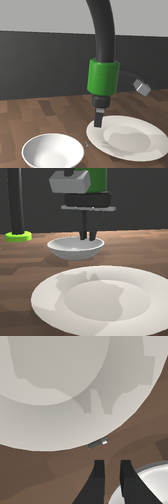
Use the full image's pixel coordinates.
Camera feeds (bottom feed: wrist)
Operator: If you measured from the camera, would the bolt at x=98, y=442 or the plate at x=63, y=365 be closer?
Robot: The closer one is the plate.
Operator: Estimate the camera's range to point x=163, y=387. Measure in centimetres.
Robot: Approximately 17.5 centimetres.
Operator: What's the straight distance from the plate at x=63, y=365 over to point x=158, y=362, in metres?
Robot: 0.088 metres or so.
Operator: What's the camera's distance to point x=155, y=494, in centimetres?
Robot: The depth is 24.0 centimetres.
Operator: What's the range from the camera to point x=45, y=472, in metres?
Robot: Looks like 0.237 metres.
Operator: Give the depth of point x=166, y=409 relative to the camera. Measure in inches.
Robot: That's 7.3 inches.
